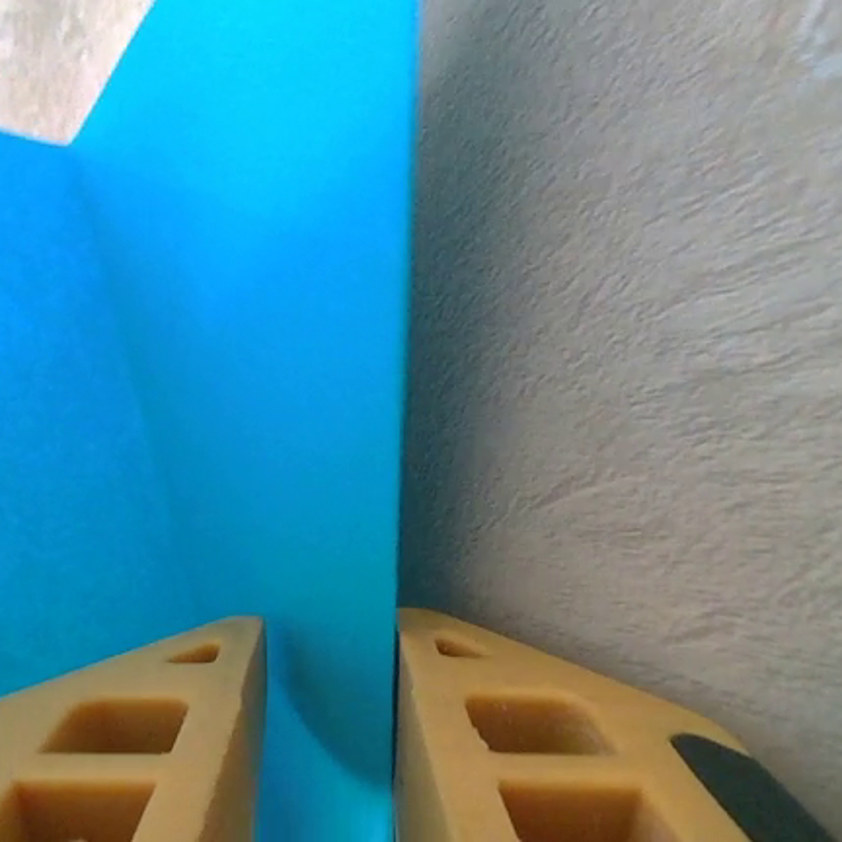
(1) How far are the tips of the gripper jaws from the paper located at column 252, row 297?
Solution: My estimate: 44 millimetres.
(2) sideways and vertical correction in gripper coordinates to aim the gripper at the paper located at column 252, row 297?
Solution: Move 10 millimetres to the left and 38 millimetres up.
